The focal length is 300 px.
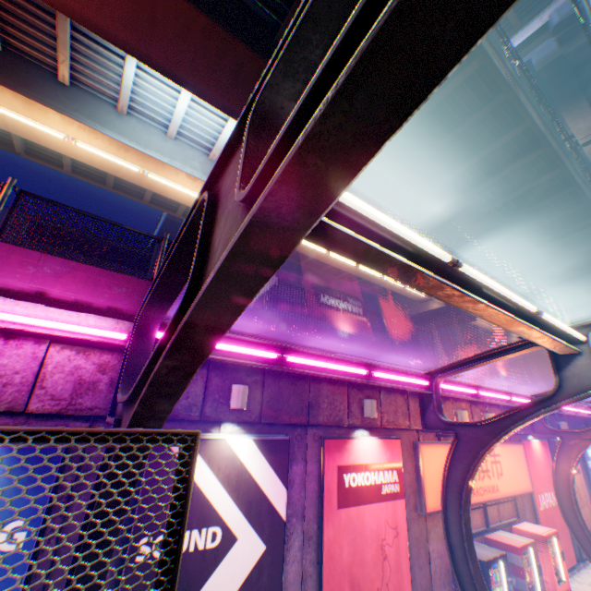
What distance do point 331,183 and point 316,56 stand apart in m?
0.92

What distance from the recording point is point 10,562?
346 centimetres

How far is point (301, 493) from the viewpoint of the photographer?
234 inches

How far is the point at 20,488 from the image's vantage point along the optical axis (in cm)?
368

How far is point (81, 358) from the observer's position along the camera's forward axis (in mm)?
4473

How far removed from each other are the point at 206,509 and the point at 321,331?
14.1ft

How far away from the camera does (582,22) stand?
402 inches

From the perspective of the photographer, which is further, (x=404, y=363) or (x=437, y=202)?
(x=437, y=202)

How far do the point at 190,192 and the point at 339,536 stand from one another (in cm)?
1297

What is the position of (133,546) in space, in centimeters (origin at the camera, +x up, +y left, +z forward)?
(-351, 227, 414)

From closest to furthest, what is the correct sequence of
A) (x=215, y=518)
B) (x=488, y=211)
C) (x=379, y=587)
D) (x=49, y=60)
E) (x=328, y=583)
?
(x=215, y=518) < (x=328, y=583) < (x=379, y=587) < (x=49, y=60) < (x=488, y=211)

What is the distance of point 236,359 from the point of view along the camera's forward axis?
4.80 meters

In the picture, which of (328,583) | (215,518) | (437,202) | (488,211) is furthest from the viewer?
(488,211)

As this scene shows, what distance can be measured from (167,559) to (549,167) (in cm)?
1792

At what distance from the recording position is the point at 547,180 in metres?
13.7

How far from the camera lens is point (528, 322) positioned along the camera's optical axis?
4816mm

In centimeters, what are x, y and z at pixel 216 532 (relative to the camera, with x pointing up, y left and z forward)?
(-383, 128, 477)

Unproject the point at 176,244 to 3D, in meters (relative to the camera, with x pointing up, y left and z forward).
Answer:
(0.51, 1.19, 2.96)

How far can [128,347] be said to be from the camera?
169 inches

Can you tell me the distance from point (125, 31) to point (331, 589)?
13478 millimetres

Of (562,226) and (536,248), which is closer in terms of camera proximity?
(562,226)

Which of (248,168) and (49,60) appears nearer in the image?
(248,168)

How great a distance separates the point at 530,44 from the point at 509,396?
27272 millimetres
